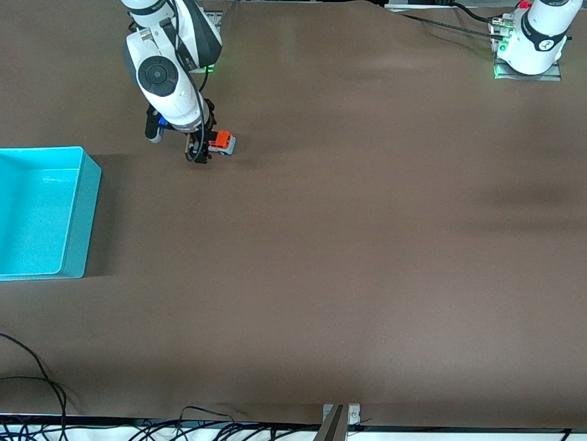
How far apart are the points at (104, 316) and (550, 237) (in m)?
1.115
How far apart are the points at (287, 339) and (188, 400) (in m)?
0.255
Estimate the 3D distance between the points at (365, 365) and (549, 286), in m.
0.488
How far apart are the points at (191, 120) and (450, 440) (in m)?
0.879
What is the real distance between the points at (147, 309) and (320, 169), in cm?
55.3
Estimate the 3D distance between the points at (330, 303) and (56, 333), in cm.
65.2
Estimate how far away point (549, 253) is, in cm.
107.5
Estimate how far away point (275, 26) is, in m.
1.297
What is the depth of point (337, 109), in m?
1.208
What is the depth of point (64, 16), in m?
1.314
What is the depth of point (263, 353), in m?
0.998
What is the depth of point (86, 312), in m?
1.032
